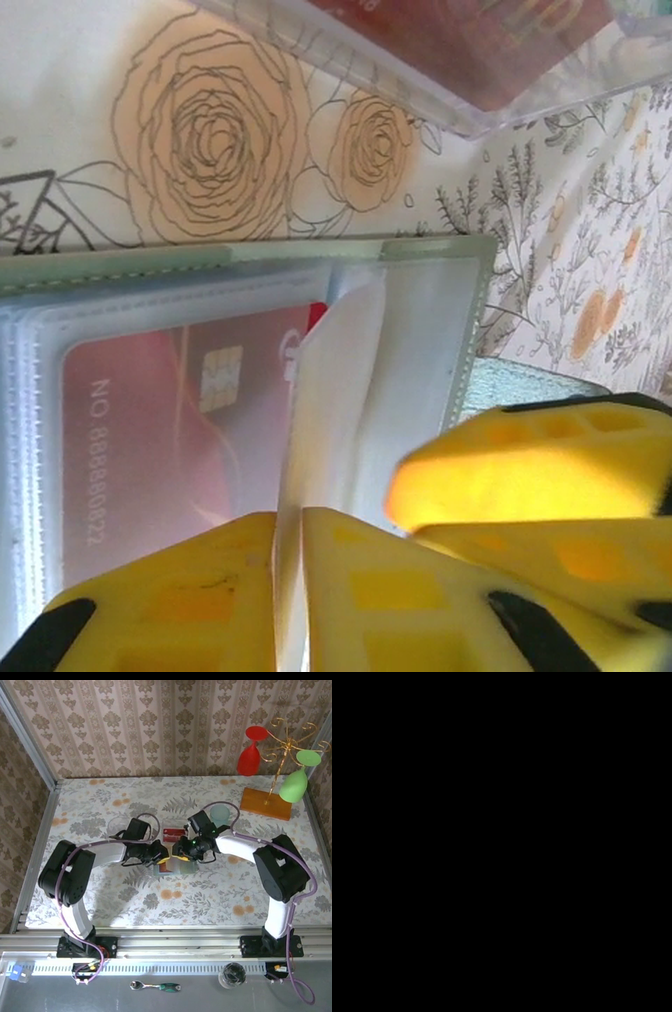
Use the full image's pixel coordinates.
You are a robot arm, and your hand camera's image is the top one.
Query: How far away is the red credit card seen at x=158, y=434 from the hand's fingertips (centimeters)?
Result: 3.0 centimeters
